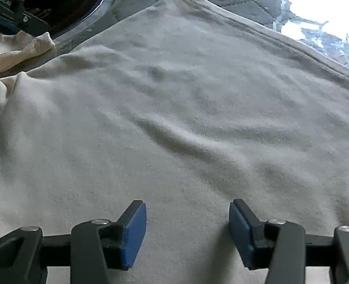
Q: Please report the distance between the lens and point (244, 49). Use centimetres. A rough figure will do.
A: 28cm
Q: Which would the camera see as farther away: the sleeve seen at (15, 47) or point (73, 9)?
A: point (73, 9)
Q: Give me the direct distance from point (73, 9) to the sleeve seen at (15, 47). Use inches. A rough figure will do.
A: 4in
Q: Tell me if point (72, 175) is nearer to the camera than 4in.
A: no
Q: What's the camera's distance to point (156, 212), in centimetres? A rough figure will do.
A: 18cm
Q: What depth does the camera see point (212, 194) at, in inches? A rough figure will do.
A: 7in
